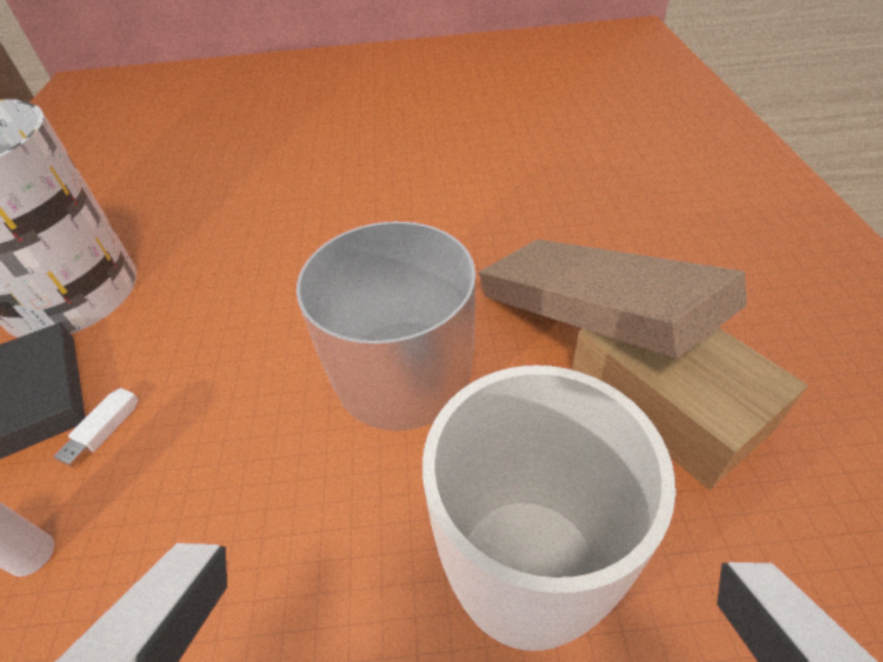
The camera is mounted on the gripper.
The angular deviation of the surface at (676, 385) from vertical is 90 degrees.
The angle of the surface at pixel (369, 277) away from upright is 2 degrees.
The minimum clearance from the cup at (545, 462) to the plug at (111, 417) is 20.1 cm.
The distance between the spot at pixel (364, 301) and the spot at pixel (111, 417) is 15.5 cm.
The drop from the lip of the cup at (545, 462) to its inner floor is 9.4 cm.
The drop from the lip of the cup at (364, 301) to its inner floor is 7.6 cm.
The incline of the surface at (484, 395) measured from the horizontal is 89 degrees.
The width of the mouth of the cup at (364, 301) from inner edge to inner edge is 8.5 cm.
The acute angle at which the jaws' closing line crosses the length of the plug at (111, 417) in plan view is 68 degrees.
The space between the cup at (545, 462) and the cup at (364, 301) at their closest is 4.7 cm.
